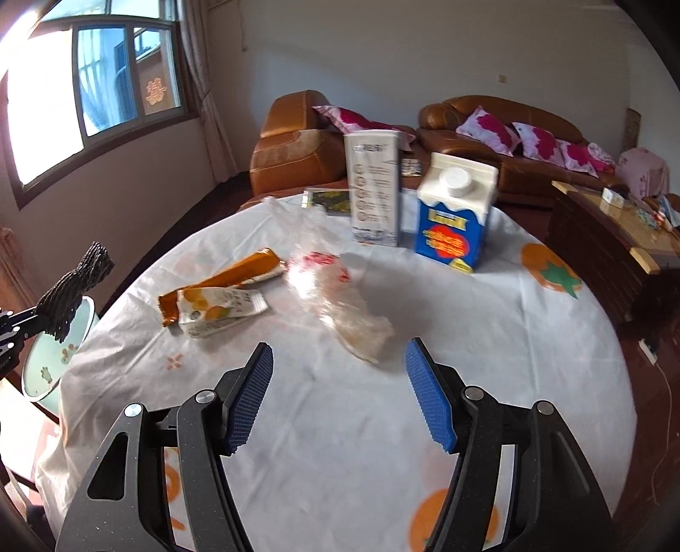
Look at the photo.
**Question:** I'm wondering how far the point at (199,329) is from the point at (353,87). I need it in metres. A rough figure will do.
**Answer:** 2.59

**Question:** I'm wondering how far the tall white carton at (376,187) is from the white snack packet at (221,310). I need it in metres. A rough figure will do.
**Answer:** 0.20

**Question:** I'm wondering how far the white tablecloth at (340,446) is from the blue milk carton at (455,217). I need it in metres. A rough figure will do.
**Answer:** 0.22

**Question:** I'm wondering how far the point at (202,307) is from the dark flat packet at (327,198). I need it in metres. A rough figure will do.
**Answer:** 0.24

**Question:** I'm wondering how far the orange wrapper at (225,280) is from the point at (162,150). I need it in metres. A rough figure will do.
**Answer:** 1.98

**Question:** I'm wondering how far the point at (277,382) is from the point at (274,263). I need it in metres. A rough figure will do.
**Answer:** 0.14

